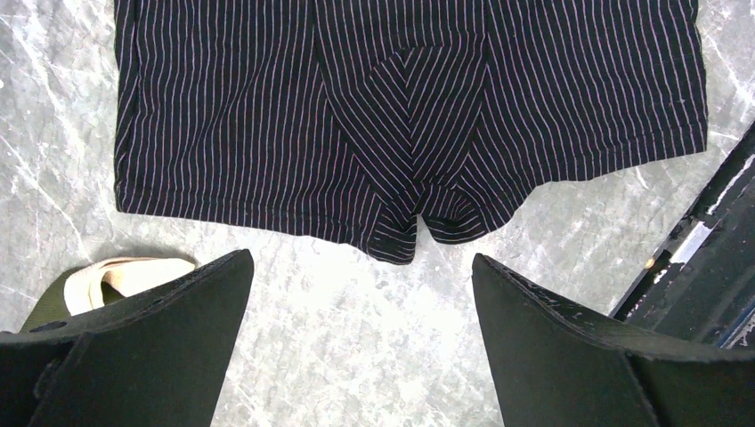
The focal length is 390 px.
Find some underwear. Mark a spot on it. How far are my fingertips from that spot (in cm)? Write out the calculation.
Where the fingertips would meet: pixel (360, 261), depth ~ 14.9 cm
Underwear: pixel (328, 117), depth ~ 23.4 cm
Forward = object depth - fingertip depth = 23.4 - 14.9 = 8.5 cm
Right of the fingertips ~ -2.3 cm
Down from the fingertips ~ -7.7 cm
Distance = sqrt(forward**2 + right**2 + down**2) = sqrt(8.5**2 + (-2.3)**2 + (-7.7)**2) = 11.7 cm
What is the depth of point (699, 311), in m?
0.251
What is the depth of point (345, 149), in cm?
23.8
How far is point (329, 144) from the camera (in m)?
0.238
